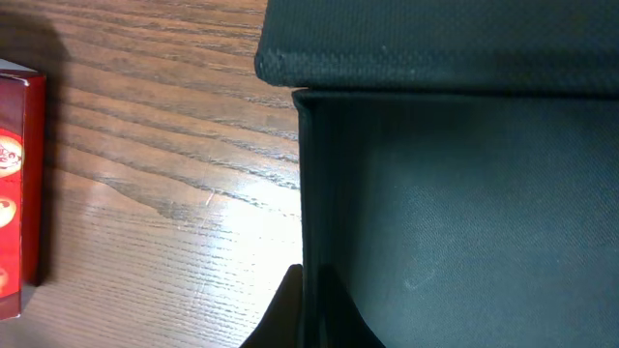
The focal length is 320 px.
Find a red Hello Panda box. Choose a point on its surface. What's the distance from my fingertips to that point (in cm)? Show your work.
Where the fingertips would meet: pixel (305, 287), depth ~ 9.5 cm
Red Hello Panda box: pixel (17, 184), depth ~ 15.7 cm
Ahead = object depth - fingertip depth = 15.7 - 9.5 = 6.2 cm
Right of the fingertips ~ -14.5 cm
Down from the fingertips ~ -2.9 cm
Distance = sqrt(ahead**2 + right**2 + down**2) = sqrt(6.2**2 + (-14.5)**2 + (-2.9)**2) = 16.0 cm
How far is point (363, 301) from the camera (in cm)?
15.4
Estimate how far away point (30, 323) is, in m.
0.216
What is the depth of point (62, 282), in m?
0.200
